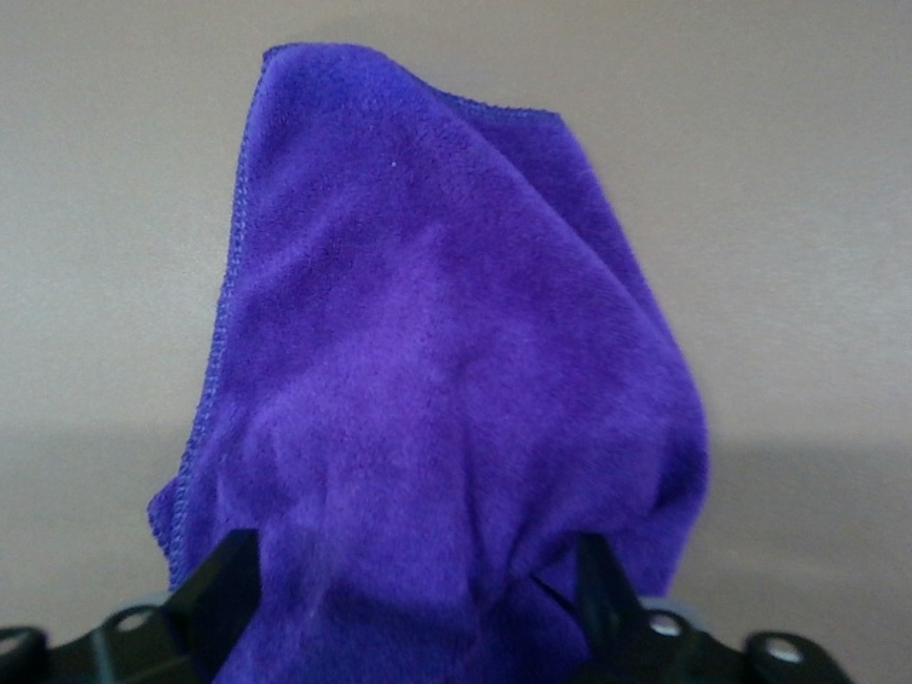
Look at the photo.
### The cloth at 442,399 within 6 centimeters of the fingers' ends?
yes

